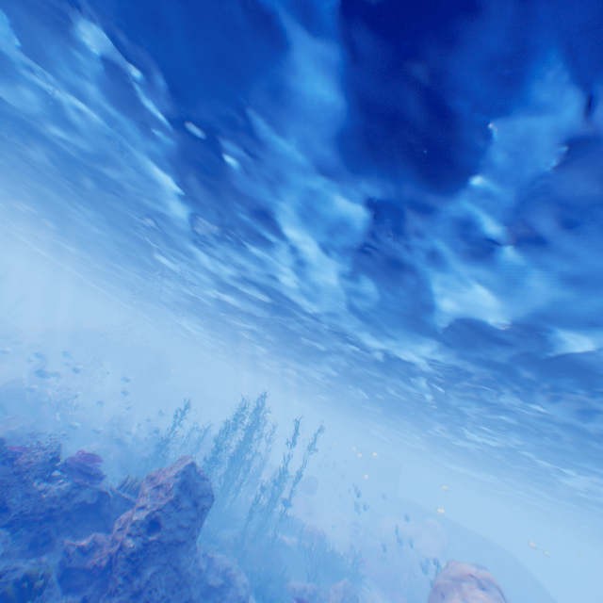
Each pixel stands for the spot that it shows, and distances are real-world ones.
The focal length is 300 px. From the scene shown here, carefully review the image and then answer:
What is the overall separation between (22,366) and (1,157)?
24.4m

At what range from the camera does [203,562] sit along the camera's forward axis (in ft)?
34.9

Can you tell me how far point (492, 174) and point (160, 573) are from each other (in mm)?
12395

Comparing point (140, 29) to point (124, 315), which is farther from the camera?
point (124, 315)

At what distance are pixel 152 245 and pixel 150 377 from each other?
105 ft

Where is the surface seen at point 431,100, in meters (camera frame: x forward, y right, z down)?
(5.52, 2.37, -3.68)

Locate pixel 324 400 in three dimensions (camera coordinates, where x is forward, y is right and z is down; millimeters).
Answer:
(40312, 3086, 13291)

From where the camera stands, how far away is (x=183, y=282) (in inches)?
861

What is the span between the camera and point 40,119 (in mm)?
11625

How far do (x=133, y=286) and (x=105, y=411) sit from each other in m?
13.7

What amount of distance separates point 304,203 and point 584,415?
595 inches

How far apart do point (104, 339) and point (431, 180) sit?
44.8 meters

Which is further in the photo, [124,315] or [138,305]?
[124,315]

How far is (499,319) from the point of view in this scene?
10.0 metres

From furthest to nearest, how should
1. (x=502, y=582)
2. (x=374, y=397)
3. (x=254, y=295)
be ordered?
(x=502, y=582) → (x=374, y=397) → (x=254, y=295)

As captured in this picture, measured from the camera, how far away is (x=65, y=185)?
52.6 feet

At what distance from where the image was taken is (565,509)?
107 ft

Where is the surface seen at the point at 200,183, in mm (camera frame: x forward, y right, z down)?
(10727, -3603, -4207)

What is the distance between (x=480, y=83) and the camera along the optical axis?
16.4 feet

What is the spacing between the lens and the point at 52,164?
1459cm

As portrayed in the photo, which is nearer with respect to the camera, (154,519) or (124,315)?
(154,519)

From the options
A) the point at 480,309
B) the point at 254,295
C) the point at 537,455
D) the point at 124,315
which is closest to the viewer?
the point at 480,309

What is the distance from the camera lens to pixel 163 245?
17375 millimetres
